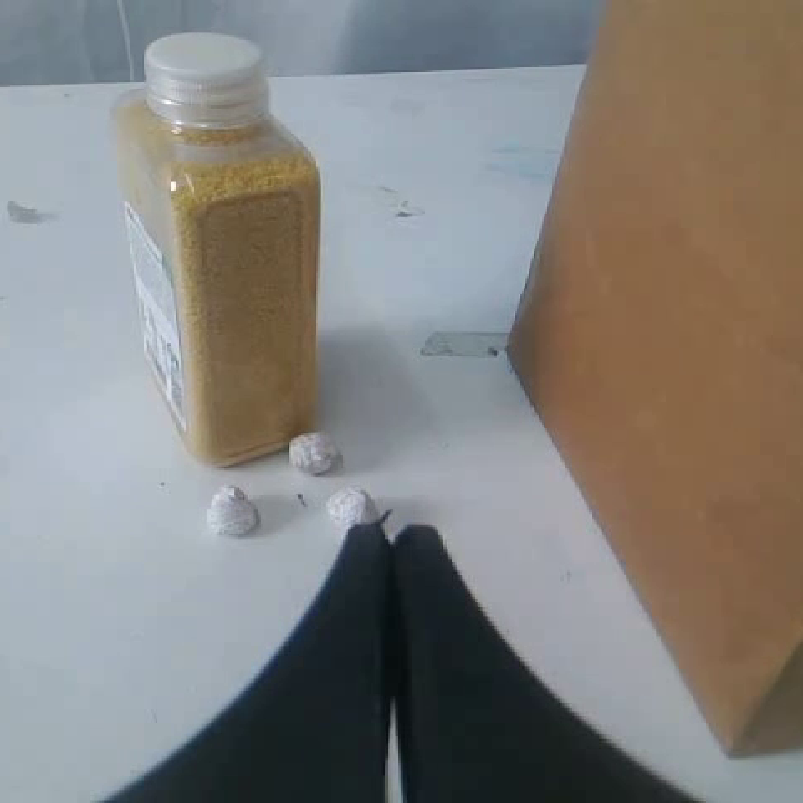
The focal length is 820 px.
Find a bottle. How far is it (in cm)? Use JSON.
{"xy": [221, 250], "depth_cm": 27.2}
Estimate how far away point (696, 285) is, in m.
0.25
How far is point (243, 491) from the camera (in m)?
0.33
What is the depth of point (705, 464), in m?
0.25
